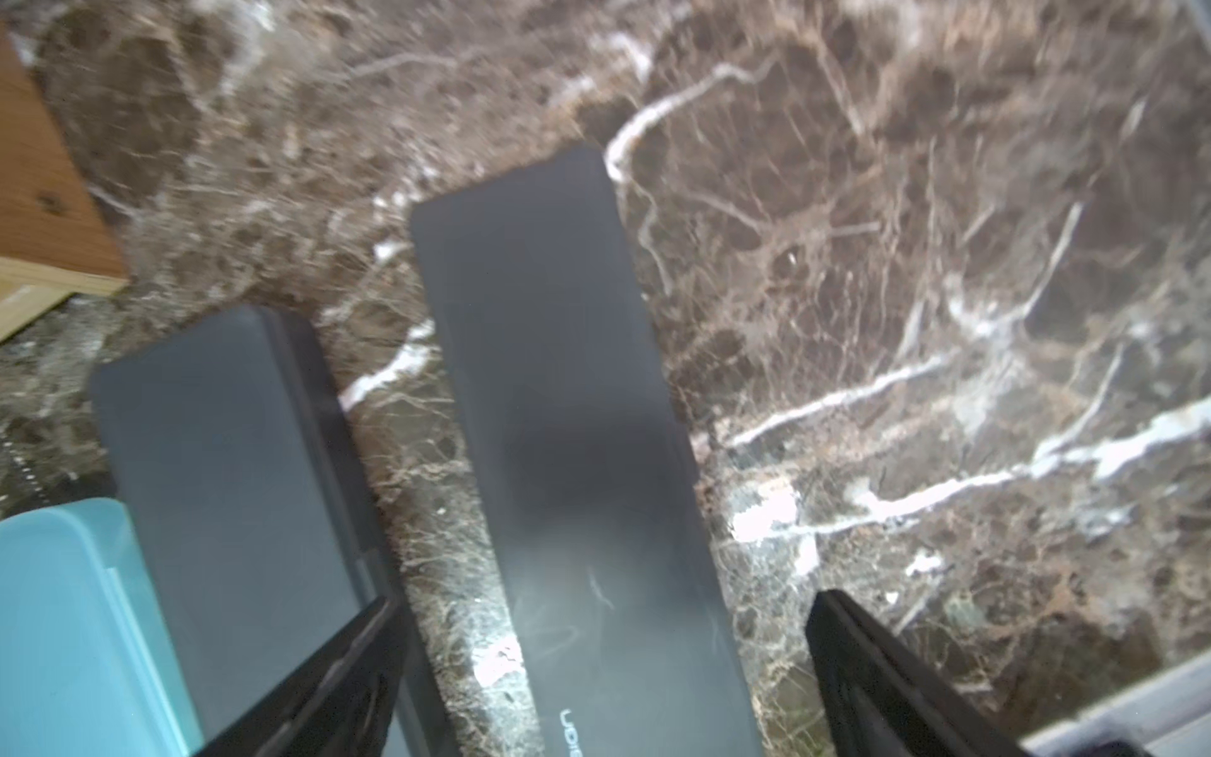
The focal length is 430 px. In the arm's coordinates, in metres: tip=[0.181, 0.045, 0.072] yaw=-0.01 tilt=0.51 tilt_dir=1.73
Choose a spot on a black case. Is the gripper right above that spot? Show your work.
Black case: at (544, 367)
Where the gripper would land: (615, 547)
Gap right in the picture: about -0.025 m
Gap up in the picture: about 0.056 m
Picture right, in the arm's axes = (cos(yaw), sin(yaw)) = (cos(-0.01), sin(-0.01)) = (1.000, -0.010)
Picture up, in the arm's axes = (-sin(yaw), cos(yaw)) = (0.010, 1.000)
Move = gap right * picture right + gap up * picture up = -0.025 * (1.000, -0.010) + 0.056 * (0.010, 1.000) = (-0.024, 0.056) m
Target = tip + move = (0.181, 0.045) + (-0.024, 0.056) = (0.157, 0.101) m
Distance to move = sqrt((-0.024)^2 + 0.056^2) = 0.061 m
Lined up (within 0.02 m)? 0.061 >= 0.02, so no
